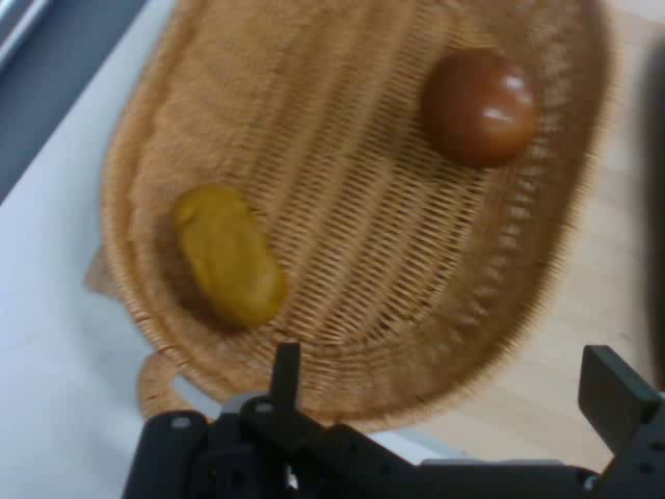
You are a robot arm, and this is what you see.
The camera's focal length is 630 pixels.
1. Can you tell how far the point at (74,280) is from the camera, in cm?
About 43.9 cm
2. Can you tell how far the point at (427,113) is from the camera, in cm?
About 39.9 cm
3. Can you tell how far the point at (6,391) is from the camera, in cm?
About 42.3 cm
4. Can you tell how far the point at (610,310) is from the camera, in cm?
About 41.2 cm
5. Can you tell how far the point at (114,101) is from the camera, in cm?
About 46.5 cm
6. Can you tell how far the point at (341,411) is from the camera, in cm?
About 35.9 cm
